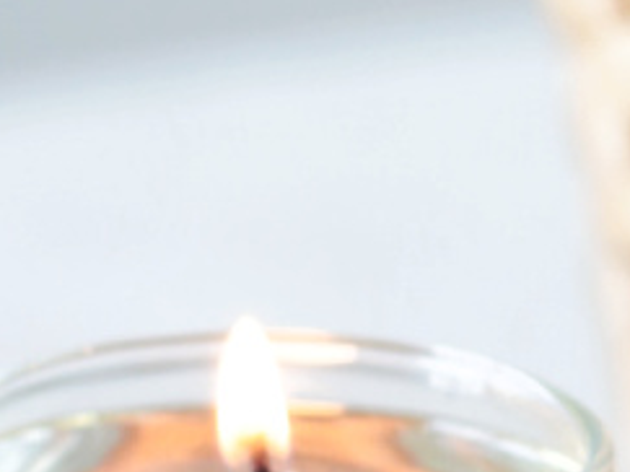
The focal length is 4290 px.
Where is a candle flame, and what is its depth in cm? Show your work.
Pixel: (250, 398)
Edge pixels: (245, 317), (252, 457)
Size in pixels = √((252 - 245)² + (457 - 317)²) = 140 px
Physical size ≈ 1.3 cm
Distance from the camera = focal length × physical size / size in pixels = 4290 × 1.3 / 140 = 39.8 cm
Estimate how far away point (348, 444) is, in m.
0.426
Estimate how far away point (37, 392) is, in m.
0.421
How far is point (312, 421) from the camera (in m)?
0.428
